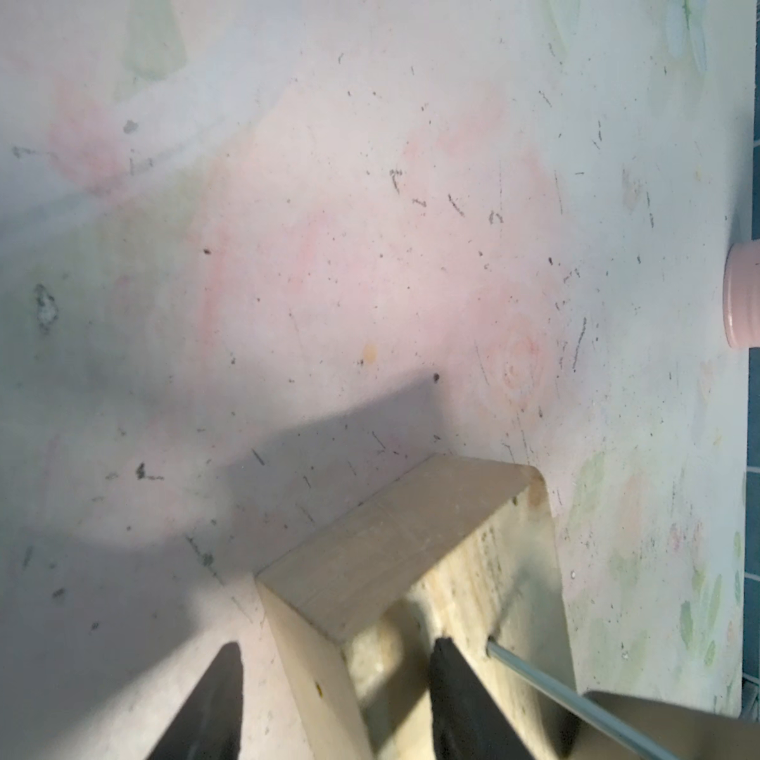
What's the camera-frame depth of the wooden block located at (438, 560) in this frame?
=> 0.095 m
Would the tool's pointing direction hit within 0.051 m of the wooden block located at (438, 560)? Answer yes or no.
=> yes
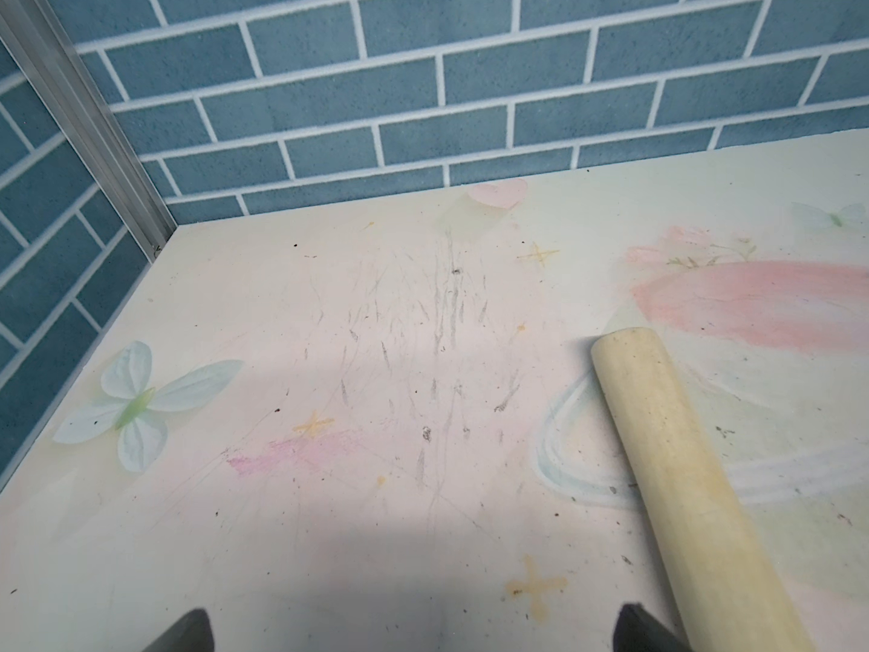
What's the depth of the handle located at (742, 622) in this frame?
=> 0.133 m
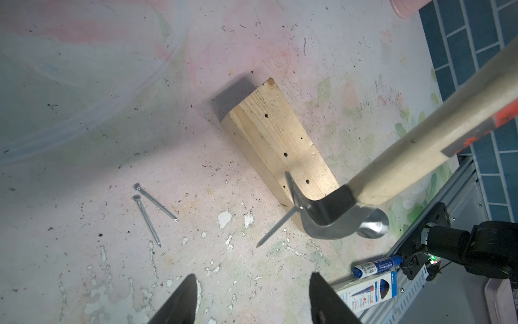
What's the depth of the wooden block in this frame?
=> 0.224 m
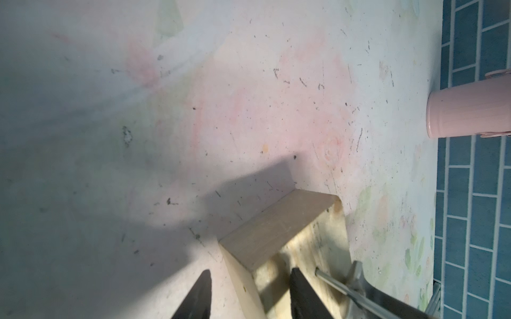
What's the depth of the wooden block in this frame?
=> 0.095 m
